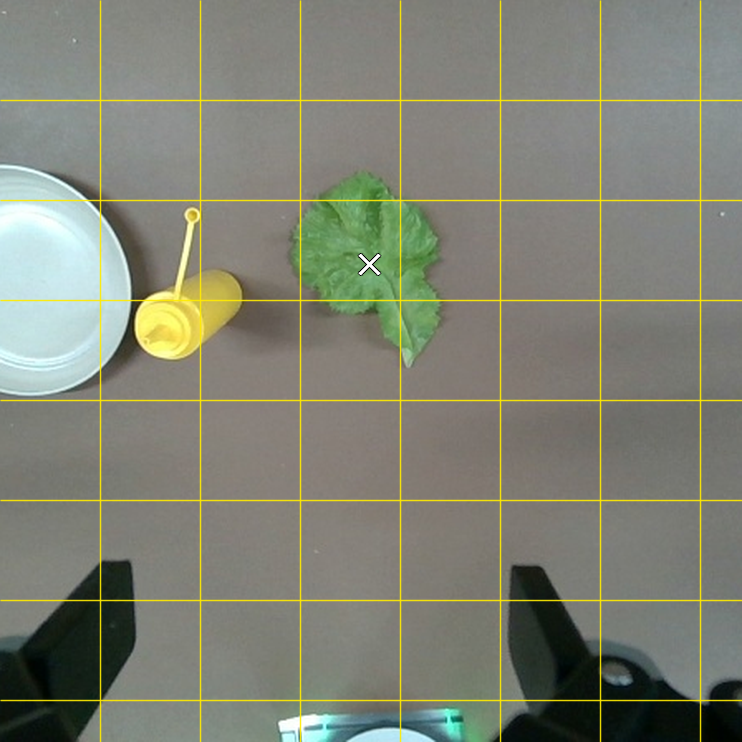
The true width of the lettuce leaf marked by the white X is 5.6 in.
